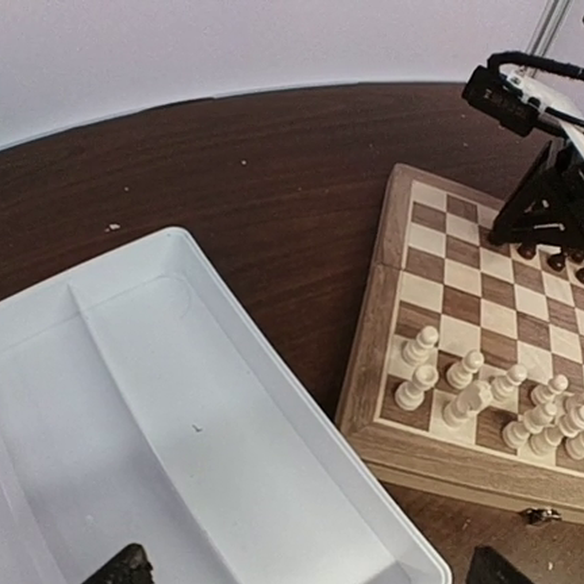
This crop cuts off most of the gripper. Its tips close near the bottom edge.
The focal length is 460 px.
I need to center on the dark pawn located at (523, 249). Shift left or right? Right.
am i left of the smooth white plastic tray located at (133, 411) No.
Question for the scene: gripper goes 6 centimeters ahead in its facing direction — is the smooth white plastic tray located at (133, 411) still beyond it? Yes.
If you want to line up with the board located at (496, 303), is it a left or a right move? Right.
